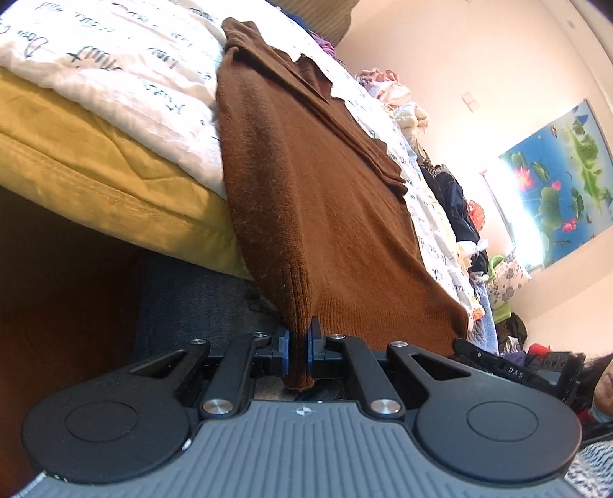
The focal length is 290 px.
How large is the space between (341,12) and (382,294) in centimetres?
237.6

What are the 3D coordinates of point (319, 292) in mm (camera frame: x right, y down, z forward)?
(12, 24, 194)

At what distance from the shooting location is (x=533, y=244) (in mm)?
2116

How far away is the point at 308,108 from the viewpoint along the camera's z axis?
1.174 ft

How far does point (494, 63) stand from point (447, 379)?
2891 millimetres

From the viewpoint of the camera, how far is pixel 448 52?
1.802 m

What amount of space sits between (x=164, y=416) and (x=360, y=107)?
0.914 metres

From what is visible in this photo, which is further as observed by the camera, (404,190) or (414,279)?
(404,190)

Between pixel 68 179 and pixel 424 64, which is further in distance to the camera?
pixel 424 64

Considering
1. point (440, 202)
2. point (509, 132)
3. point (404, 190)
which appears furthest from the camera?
point (509, 132)

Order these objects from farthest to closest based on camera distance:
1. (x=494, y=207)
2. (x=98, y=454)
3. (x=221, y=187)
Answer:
(x=494, y=207)
(x=221, y=187)
(x=98, y=454)

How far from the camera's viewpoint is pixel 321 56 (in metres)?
0.759

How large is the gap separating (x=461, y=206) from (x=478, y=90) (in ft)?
5.047

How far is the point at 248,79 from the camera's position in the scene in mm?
250

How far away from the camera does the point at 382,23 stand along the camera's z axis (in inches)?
75.47

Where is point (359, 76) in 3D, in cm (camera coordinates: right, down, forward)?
(31.8, -100.0, 134.2)

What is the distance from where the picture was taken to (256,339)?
10.1cm

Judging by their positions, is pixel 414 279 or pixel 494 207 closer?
pixel 414 279

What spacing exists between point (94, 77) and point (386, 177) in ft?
1.570

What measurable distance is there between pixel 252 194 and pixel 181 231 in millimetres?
53

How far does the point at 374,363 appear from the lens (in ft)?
0.267

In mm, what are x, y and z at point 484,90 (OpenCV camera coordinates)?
(1610, -1469, 1821)

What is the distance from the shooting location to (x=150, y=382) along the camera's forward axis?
63 mm
